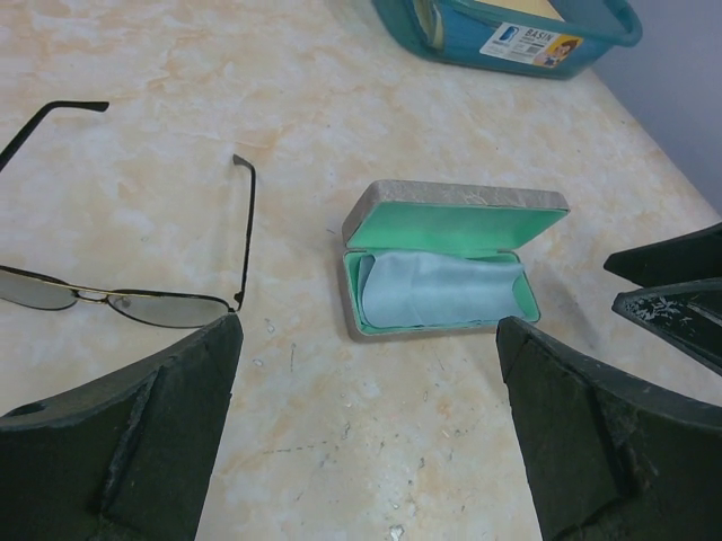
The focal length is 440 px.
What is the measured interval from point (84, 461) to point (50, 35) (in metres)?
0.386

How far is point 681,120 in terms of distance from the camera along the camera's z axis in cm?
59.9

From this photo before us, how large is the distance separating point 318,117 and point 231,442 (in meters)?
0.275

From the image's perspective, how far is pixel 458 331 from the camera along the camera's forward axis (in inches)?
13.24

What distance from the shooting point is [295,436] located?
26.0 cm

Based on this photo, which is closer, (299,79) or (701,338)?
(701,338)

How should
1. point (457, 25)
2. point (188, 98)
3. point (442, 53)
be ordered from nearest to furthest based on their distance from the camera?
point (188, 98) < point (457, 25) < point (442, 53)

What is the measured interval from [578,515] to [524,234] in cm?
28.0

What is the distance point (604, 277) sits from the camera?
1.402 feet

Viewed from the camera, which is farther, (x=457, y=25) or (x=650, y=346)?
(x=457, y=25)

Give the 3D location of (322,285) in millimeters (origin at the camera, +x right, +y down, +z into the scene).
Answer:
(-32, 10, 313)

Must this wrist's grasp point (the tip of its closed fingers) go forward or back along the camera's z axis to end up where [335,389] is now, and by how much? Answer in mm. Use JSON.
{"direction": "forward", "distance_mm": 133}

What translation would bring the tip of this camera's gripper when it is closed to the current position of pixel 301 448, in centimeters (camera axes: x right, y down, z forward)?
(-3.9, 8.5, 10.9)

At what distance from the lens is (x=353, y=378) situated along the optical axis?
290 millimetres

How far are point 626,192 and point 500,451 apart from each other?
373mm

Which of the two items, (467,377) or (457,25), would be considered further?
(457,25)

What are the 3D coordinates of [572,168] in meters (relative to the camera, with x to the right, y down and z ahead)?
(0.234, -0.117, 0.497)

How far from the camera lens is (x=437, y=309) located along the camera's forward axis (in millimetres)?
335

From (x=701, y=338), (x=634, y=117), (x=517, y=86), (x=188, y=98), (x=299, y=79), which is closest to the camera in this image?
(x=701, y=338)

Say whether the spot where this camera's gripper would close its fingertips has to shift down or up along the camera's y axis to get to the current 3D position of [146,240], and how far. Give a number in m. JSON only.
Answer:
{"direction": "up", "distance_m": 0.039}

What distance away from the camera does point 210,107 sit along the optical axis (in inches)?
13.85

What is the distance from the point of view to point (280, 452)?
25.3 centimetres

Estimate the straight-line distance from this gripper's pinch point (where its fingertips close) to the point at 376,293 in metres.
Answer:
0.166

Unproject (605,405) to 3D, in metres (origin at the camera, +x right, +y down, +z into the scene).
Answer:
(0.044, 0.025, 0.081)

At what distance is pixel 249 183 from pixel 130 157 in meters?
0.083

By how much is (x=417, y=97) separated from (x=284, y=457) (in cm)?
36.5

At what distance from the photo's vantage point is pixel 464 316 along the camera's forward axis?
13.41 inches
